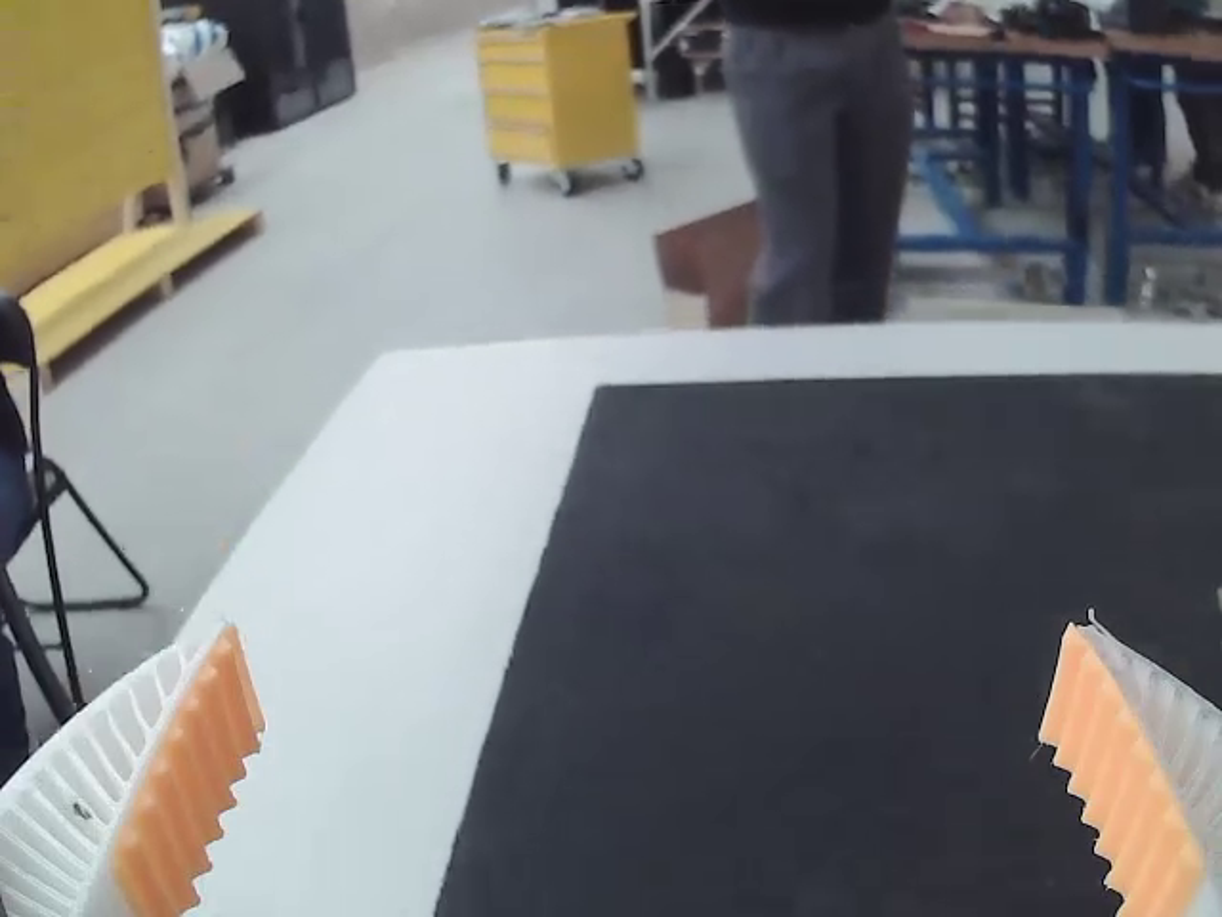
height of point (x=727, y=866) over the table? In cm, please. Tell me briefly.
It's 0.0 cm up.
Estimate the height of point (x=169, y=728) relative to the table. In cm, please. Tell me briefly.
It's 31.8 cm up.
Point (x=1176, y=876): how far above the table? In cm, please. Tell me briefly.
Its height is 30.6 cm.
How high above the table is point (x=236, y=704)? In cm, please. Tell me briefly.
It's 30.9 cm up.
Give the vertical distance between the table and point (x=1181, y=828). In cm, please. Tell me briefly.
Its height is 31.0 cm.
